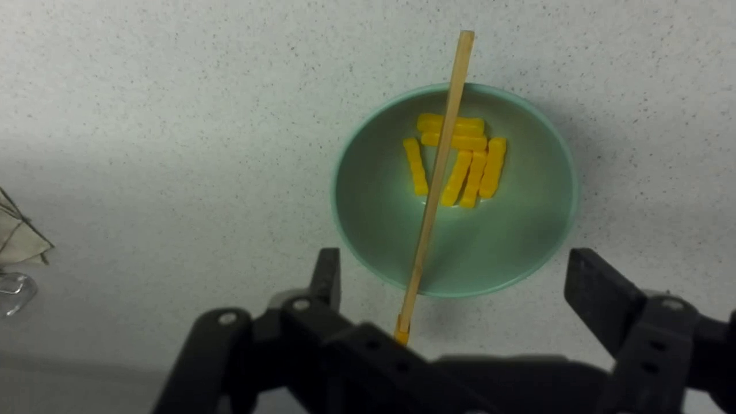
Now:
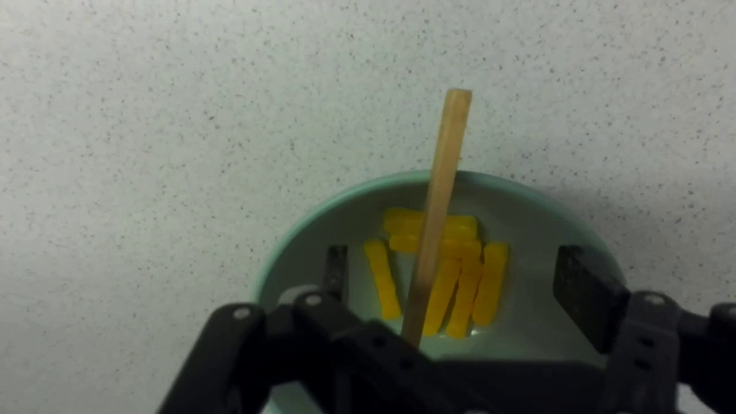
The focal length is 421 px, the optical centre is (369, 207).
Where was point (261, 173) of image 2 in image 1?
[328, 90]
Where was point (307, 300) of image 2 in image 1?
on the gripper
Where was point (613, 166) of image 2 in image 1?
[588, 80]
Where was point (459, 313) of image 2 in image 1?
[469, 188]
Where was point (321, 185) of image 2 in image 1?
[372, 98]
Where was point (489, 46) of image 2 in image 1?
out of view
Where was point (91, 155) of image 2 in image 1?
[206, 78]
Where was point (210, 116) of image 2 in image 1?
[292, 47]
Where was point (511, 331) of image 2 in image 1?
[505, 200]
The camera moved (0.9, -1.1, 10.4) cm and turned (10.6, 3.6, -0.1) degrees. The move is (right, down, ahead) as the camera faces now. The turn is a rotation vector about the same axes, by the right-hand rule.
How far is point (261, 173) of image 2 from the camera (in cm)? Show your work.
Same point in image 1: (328, 90)
Lens distortion: small
Corrected for the turn = (328, 90) rotated by (-10.6, -3.6, 0.1) degrees = (303, 170)
Shift in x = 303 - 261 = 42 px
Pixels from centre = 303 - 369 = -66 px
Depth = (focal length * move right - pixels from centre * move ahead) / shift = (421 * 0.9 - (-66) * 10.4) / 42 = (378.9 - (-686.4)) / 42 = 1065.3 / 42 = 25.4 cm
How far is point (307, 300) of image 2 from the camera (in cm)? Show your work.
Same point in image 1: it moves with the camera, so can't triangulate
Depth by eye ≈ 11.6 cm
